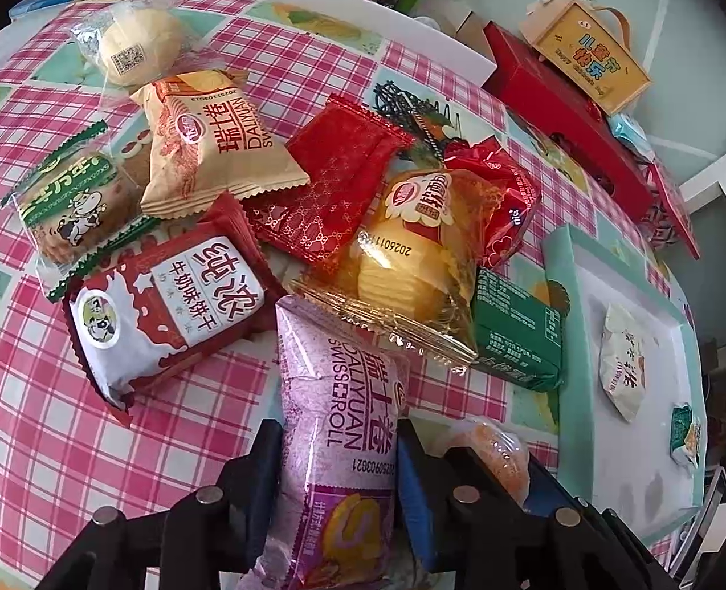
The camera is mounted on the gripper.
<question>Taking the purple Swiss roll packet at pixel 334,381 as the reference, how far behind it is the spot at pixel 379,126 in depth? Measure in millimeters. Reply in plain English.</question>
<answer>99 mm farther.</answer>
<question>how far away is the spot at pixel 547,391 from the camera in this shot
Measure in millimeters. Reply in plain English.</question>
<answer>About 173 mm.</answer>
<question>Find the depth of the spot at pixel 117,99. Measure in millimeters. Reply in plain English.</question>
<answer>150 mm or so.</answer>
